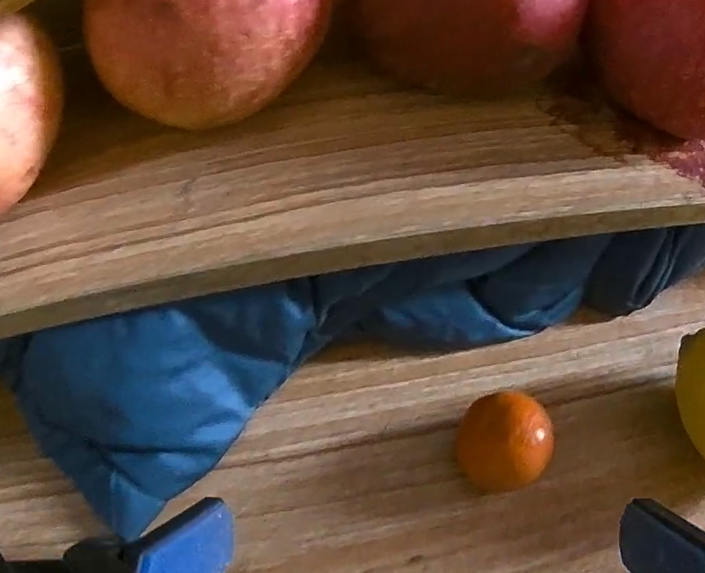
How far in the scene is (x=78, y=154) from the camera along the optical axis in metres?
0.162

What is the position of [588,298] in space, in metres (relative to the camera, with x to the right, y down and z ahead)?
(0.083, 0.003, 0.203)

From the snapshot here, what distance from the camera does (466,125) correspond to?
16.3cm

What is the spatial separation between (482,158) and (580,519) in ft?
0.377

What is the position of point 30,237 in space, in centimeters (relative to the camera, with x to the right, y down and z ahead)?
(-8.8, -1.5, 14.9)

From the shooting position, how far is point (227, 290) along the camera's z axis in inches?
6.01

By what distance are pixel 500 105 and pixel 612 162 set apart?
36 millimetres

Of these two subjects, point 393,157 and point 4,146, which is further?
point 393,157

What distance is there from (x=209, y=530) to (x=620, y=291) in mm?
156

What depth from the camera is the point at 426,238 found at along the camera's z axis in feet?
0.489

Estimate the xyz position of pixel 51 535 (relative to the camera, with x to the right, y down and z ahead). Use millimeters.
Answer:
(-103, 78, 171)

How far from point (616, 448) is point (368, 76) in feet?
0.469

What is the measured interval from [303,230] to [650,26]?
105 millimetres

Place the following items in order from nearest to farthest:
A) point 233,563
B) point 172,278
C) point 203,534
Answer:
1. point 203,534
2. point 172,278
3. point 233,563

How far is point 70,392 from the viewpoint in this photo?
0.161m

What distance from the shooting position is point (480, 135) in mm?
162

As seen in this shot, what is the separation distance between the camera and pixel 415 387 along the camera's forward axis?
19.6cm

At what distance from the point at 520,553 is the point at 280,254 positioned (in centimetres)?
11.4

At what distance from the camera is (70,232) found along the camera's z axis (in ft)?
0.487

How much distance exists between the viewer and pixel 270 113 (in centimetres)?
16.5

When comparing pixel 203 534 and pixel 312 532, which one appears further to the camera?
pixel 312 532

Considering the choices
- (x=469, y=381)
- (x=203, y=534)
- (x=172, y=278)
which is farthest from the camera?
(x=469, y=381)

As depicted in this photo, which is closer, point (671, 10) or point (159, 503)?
point (671, 10)
